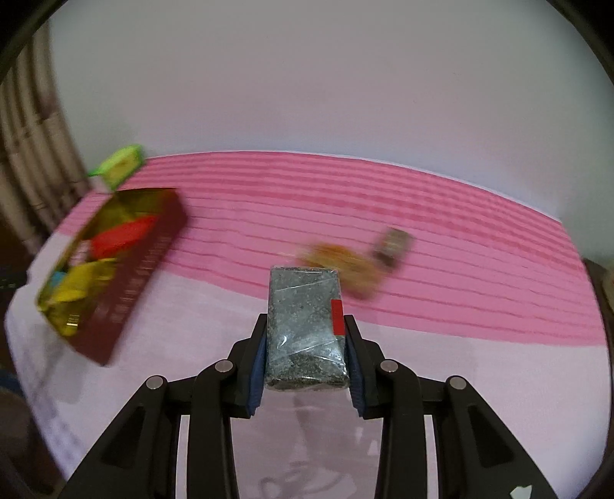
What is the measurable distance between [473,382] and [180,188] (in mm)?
475

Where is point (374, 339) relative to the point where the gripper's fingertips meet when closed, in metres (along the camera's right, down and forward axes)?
(0.056, 0.029, 0.054)

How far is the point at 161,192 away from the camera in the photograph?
0.268 meters

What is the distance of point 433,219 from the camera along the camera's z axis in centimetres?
27.5

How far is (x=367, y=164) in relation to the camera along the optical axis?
36.6 cm

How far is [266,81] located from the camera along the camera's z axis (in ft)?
1.028

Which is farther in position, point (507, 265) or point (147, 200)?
point (147, 200)

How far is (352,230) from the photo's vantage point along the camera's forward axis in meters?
0.266

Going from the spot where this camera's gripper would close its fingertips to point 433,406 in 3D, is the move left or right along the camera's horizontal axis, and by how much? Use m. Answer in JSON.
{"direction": "right", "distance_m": 0.042}

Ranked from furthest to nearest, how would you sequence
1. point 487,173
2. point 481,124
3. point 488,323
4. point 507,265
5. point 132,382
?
1. point 487,173
2. point 481,124
3. point 507,265
4. point 488,323
5. point 132,382

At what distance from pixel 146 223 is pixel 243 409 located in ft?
1.023

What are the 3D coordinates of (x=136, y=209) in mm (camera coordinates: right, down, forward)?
(-279, -85, 310)

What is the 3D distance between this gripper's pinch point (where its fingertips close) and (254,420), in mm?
92

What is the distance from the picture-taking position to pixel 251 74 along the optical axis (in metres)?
0.305

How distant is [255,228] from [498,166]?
1.401 ft

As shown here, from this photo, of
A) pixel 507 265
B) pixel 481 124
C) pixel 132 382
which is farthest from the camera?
pixel 481 124

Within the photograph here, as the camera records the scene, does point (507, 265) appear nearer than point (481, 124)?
Yes

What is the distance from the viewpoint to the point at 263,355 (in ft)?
0.294

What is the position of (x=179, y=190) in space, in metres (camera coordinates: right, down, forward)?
(-0.214, -0.120, 0.350)

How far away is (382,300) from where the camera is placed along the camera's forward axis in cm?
20.6

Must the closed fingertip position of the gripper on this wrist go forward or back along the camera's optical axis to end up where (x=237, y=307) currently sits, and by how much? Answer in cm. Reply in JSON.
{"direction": "forward", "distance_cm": 7.8}

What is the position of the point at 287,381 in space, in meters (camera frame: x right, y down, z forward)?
(-0.007, 0.047, 0.084)

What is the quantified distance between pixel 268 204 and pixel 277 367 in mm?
249

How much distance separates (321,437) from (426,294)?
0.159 meters

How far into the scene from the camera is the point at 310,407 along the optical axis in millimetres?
150

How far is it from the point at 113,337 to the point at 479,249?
1.408 ft
